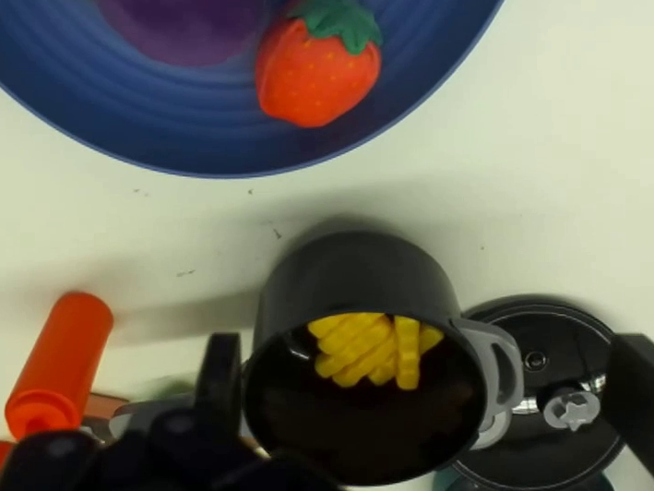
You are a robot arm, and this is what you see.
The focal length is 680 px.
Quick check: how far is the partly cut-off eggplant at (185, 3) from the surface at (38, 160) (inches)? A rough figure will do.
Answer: 4 in
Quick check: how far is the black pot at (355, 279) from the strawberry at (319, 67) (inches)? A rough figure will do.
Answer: 4 in
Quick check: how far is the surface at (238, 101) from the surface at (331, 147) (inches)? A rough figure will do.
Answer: 2 in
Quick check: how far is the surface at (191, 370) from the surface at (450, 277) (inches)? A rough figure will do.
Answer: 7 in
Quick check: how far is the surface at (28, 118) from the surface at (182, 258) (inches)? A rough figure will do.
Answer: 4 in
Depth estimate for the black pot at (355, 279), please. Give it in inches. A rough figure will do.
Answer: 12 in
